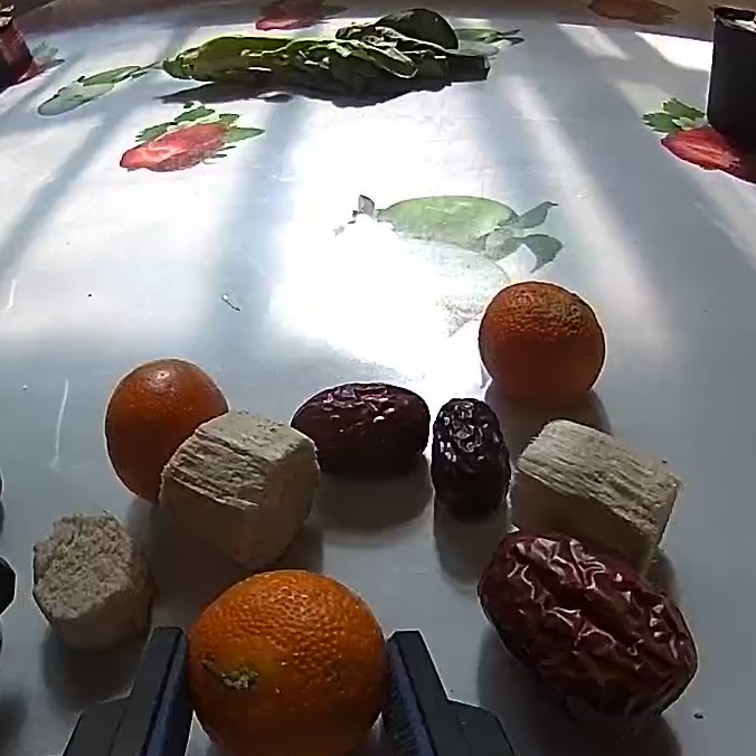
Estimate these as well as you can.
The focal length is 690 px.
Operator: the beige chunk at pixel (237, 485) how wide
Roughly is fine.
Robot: About 3 cm across.
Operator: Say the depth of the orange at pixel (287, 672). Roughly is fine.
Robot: The camera is 10 cm from the orange at pixel (287, 672).
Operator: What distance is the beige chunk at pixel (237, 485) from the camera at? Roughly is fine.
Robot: I'd say 13 cm.
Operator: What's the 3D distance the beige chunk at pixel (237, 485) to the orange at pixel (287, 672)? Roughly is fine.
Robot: 4 cm or so.
